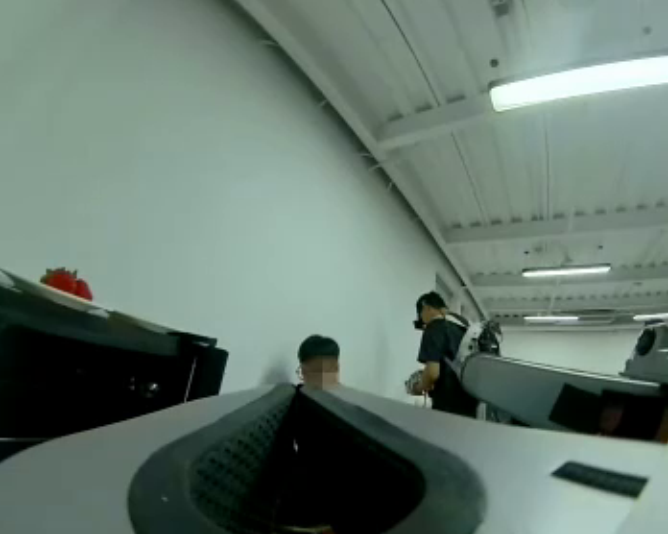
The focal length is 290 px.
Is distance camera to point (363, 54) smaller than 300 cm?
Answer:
Yes.
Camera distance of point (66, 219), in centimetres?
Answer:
Approx. 71 cm.
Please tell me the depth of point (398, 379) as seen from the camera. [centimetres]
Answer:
Approx. 260 cm.
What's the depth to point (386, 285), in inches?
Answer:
Approx. 96 in.
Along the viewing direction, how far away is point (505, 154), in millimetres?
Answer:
Approx. 2180 mm.
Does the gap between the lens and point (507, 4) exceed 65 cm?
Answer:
Yes.
